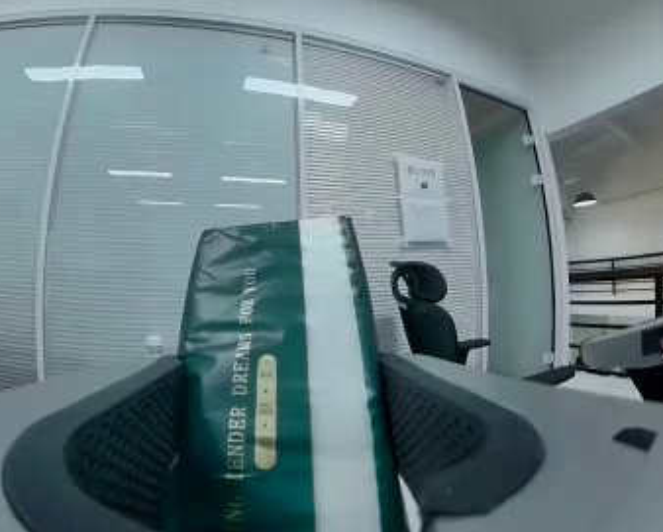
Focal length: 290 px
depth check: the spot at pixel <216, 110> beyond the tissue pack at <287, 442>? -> yes
